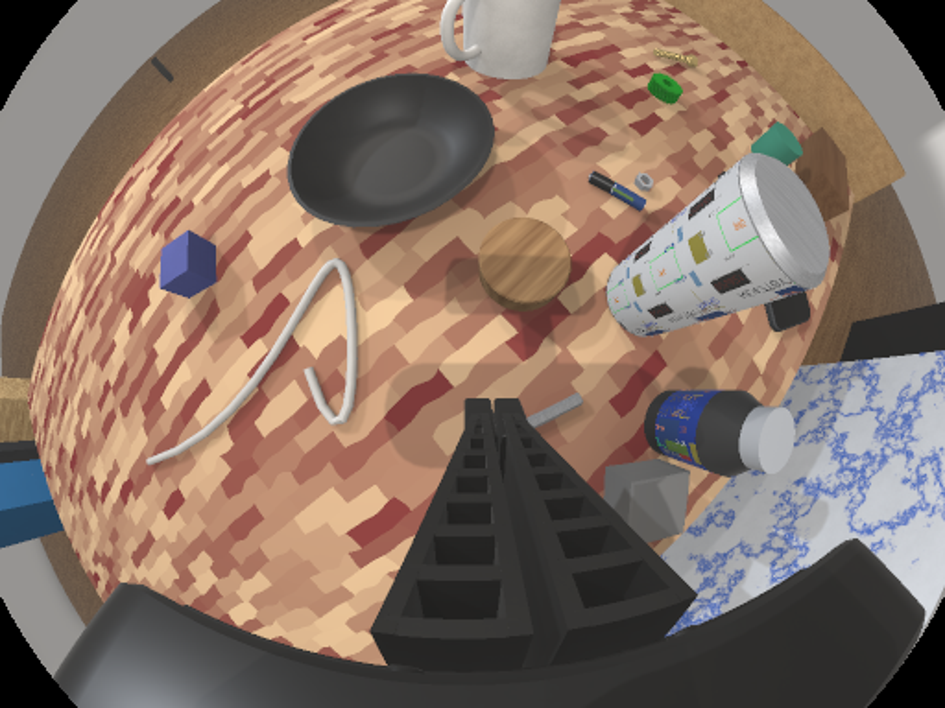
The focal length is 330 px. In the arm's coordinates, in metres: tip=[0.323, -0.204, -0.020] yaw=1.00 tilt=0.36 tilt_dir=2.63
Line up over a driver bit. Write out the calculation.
Driver bit: at (556, 410)
Where the gripper would land: (485, 407)
Error right in the picture ≈ 0.042 m
Error up in the picture ≈ -0.002 m
Picture right, in the arm's axes = (cos(yaw), sin(yaw)) = (cos(1.00), sin(1.00)) = (0.540, 0.841)
Picture up, in the arm's axes = (-sin(yaw), cos(yaw)) = (-0.841, 0.540)
Move = error right × picture right + error up × picture up = 0.042 × (0.540, 0.841) + (-0.002) × (-0.841, 0.540) = (0.024, 0.034) m
Goal = tip + move = (0.323, -0.204) + (0.024, 0.034) = (0.347, -0.170) m
Distance to move = √(0.024² + 0.034²) = 0.042 m
Lined up before the move (within 0.02 m)? 0.042 ≥ 0.02, so no
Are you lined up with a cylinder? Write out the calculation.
Cylinder: at (523, 264)
Where the gripper would land: (485, 407)
Error right in the picture ≈ 0.021 m
Error up in the picture ≈ 0.080 m
Picture right, in the arm's axes = (cos(yaw), sin(yaw)) = (cos(1.00), sin(1.00)) = (0.540, 0.841)
Picture up, in the arm's axes = (-sin(yaw), cos(yaw)) = (-0.841, 0.540)
Move = error right × picture right + error up × picture up = 0.021 × (0.540, 0.841) + 0.080 × (-0.841, 0.540) = (-0.056, 0.061) m
Goal = tip + move = (0.323, -0.204) + (-0.056, 0.061) = (0.267, -0.143) m
Distance to move = √((-0.056)² + 0.061²) = 0.083 m
Lined up (within 0.02 m)? 0.083 ≥ 0.02, so no
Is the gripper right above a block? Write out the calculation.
Block: at (648, 496)
Where the gripper would land: (485, 407)
Error right in the picture ≈ 0.088 m
Error up in the picture ≈ -0.049 m
Picture right, in the arm's axes = (cos(yaw), sin(yaw)) = (cos(1.00), sin(1.00)) = (0.540, 0.841)
Picture up, in the arm's axes = (-sin(yaw), cos(yaw)) = (-0.841, 0.540)
Move = error right × picture right + error up × picture up = 0.088 × (0.540, 0.841) + (-0.049) × (-0.841, 0.540) = (0.089, 0.048) m
Goal = tip + move = (0.323, -0.204) + (0.089, 0.048) = (0.412, -0.156) m
Distance to move = √(0.089² + 0.048²) = 0.101 m
Lined up (within 0.02 m)? 0.101 ≥ 0.02, so no
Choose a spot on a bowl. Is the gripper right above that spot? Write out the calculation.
Bowl: at (390, 150)
Where the gripper would land: (485, 407)
Error right in the picture ≈ -0.067 m
Error up in the picture ≈ 0.182 m
Picture right, in the arm's axes = (cos(yaw), sin(yaw)) = (cos(1.00), sin(1.00)) = (0.540, 0.841)
Picture up, in the arm's axes = (-sin(yaw), cos(yaw)) = (-0.841, 0.540)
Move = error right × picture right + error up × picture up = -0.067 × (0.540, 0.841) + 0.182 × (-0.841, 0.540) = (-0.189, 0.042) m
Goal = tip + move = (0.323, -0.204) + (-0.189, 0.042) = (0.134, -0.162) m
Distance to move = √((-0.189)² + 0.042²) = 0.194 m
Lined up (within 0.02 m)? 0.194 ≥ 0.02, so no
